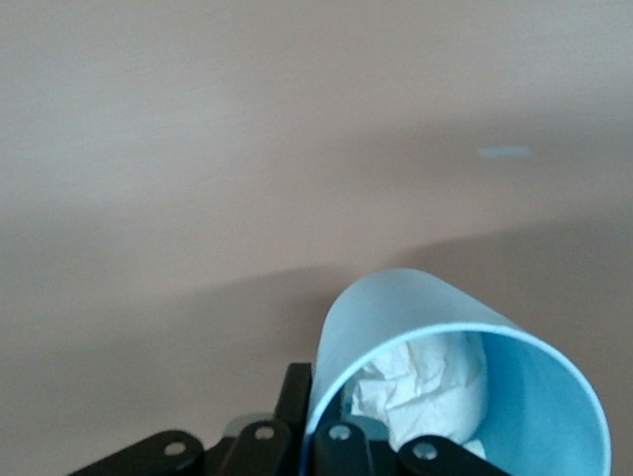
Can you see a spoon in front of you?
no
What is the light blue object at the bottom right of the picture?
a cup
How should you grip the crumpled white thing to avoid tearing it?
gently, with light pressure
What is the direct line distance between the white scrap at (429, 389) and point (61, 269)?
0.177 metres
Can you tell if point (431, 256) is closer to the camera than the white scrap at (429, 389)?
no
